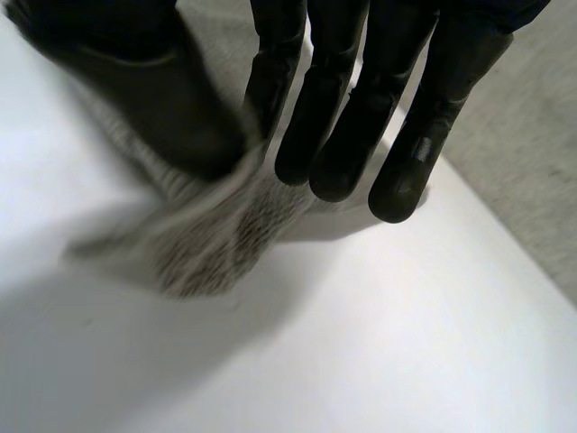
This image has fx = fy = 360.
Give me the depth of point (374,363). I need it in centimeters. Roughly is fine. 21 cm.
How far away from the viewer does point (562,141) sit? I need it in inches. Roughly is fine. 21 in.
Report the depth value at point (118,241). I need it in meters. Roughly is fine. 0.16 m.
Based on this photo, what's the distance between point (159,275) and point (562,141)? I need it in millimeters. 607 mm.
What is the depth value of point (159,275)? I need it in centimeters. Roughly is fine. 16 cm.
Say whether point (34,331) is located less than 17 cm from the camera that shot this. Yes.
